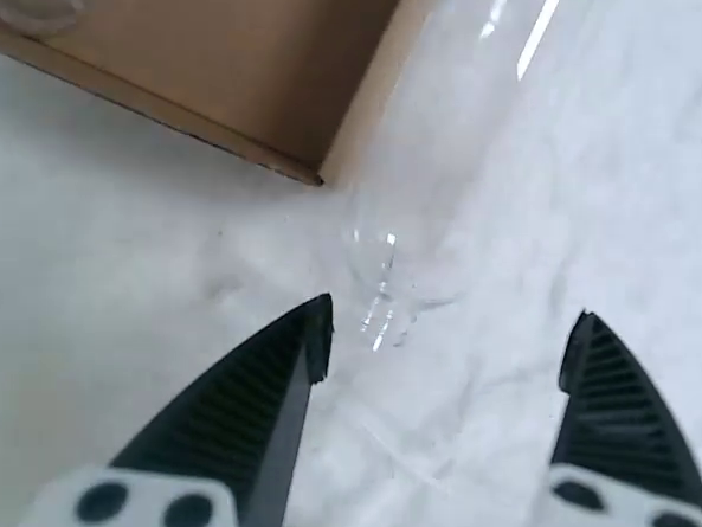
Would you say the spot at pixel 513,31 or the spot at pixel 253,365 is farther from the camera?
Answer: The spot at pixel 513,31.
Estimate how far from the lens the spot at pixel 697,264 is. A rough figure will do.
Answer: Approximately 16 centimeters.
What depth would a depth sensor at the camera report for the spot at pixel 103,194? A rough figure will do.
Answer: Approximately 17 centimeters.
